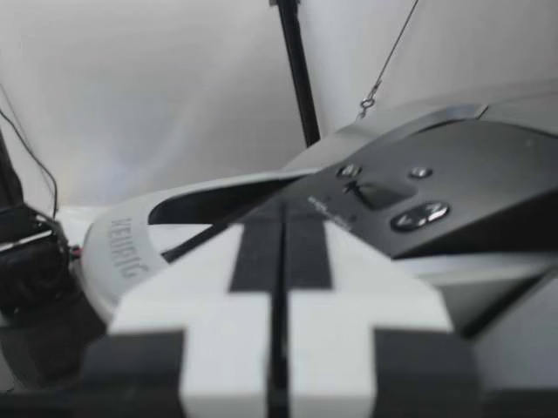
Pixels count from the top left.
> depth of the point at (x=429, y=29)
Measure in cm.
55.2
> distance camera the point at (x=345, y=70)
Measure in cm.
69.6
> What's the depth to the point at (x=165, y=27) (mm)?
765
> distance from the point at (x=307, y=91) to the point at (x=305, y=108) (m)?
0.024
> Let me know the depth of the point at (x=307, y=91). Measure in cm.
75.8
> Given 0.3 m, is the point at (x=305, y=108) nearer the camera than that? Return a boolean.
False
